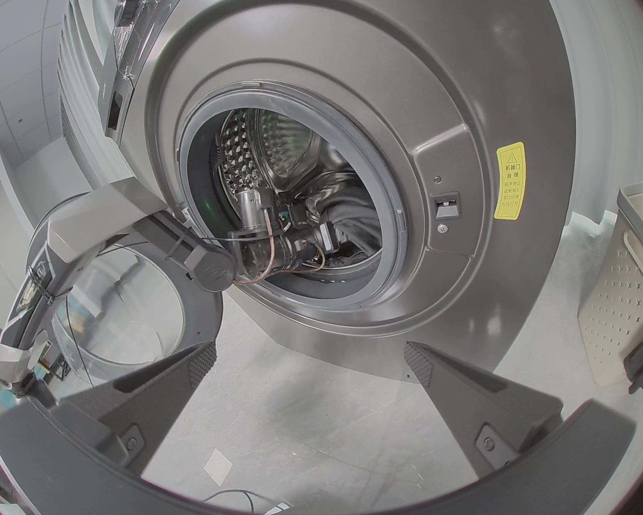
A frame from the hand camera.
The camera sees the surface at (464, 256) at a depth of 6.3 in.
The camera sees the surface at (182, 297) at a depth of 13.6 in.
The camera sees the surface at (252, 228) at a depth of 9.6 in.
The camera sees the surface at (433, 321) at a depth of 9.2 in.
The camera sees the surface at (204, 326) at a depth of 15.4 in.
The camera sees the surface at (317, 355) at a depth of 21.5 in.
